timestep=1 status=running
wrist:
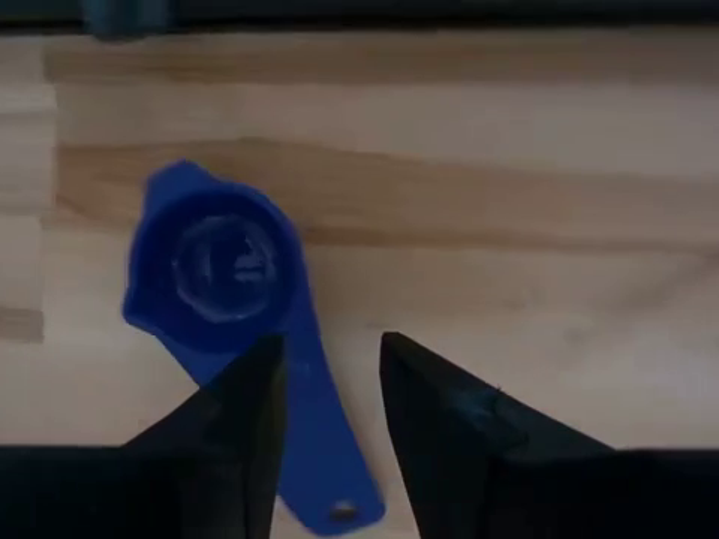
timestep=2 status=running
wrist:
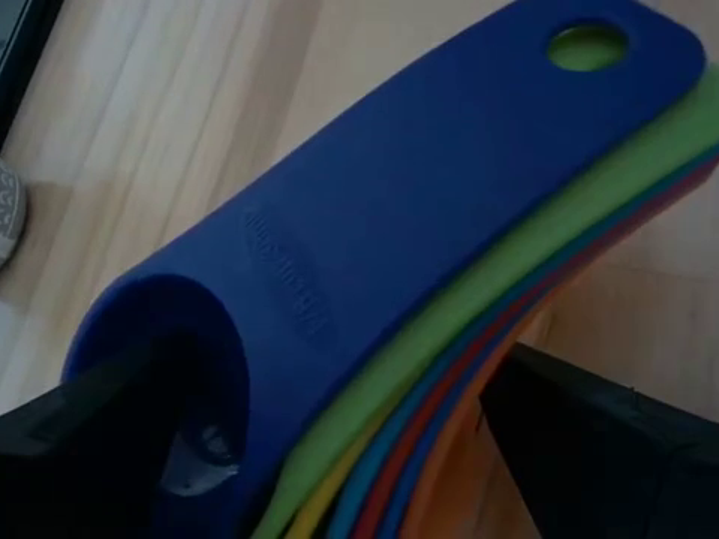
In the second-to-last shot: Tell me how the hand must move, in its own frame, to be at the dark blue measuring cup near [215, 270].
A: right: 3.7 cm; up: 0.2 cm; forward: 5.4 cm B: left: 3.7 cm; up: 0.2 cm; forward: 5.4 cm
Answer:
B
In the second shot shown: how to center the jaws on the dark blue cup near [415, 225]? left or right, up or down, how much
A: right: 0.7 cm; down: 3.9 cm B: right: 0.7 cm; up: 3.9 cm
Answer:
B
